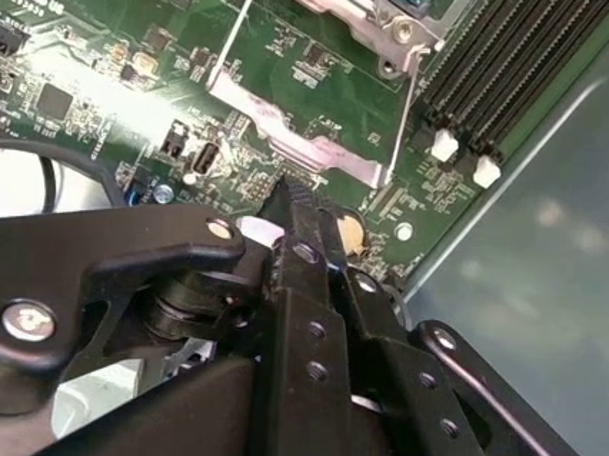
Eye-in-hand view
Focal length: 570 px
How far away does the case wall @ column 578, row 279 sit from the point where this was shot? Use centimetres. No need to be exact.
18 centimetres

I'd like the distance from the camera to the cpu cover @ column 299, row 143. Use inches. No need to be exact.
9 inches

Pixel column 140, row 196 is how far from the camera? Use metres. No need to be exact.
0.22 metres

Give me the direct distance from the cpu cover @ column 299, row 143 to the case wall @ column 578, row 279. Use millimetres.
107 millimetres

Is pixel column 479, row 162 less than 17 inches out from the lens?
Yes

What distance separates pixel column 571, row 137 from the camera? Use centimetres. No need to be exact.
21 centimetres

